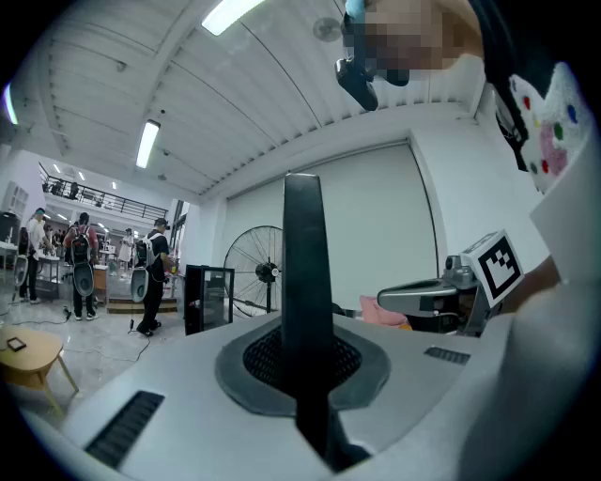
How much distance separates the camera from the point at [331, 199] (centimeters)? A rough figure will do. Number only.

171

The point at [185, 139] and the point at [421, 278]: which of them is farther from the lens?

point at [185, 139]

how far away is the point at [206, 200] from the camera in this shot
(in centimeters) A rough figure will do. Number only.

317

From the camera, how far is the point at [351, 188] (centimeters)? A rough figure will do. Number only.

160

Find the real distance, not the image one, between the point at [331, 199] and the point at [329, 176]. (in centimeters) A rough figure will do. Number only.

36

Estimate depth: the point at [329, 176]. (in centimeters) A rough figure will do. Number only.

178

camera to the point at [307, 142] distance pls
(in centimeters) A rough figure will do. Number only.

169

